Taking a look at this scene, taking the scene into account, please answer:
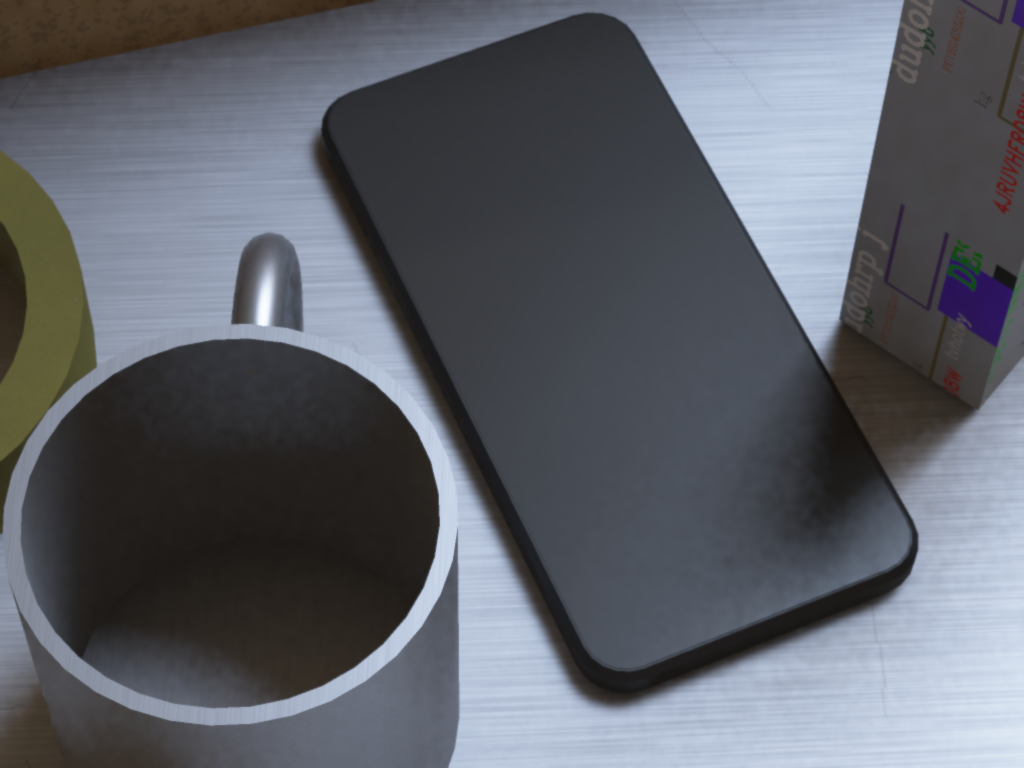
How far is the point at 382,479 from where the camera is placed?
0.53 metres

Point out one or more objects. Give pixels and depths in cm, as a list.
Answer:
- mug [240, 551]: 57.0 cm

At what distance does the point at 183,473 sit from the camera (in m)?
0.55

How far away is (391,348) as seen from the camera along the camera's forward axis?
0.60 meters

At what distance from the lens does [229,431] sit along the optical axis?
53.6cm

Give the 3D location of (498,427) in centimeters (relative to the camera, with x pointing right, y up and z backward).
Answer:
(-0.3, -0.9, -58.1)

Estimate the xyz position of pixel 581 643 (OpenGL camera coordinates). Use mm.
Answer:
(13, -50, -557)

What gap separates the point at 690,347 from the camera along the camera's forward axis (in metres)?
0.59

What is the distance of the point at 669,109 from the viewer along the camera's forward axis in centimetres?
62.1

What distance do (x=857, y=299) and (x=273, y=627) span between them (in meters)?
0.14

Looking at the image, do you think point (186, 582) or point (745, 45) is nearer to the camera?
point (186, 582)

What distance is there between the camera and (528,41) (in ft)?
2.07

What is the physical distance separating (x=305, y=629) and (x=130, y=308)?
85mm

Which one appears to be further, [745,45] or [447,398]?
[745,45]

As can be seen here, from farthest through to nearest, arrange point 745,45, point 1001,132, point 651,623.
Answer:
point 745,45 → point 651,623 → point 1001,132

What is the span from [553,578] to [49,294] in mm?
115

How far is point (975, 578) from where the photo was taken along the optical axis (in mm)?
574

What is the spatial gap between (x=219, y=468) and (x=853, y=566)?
0.407 feet
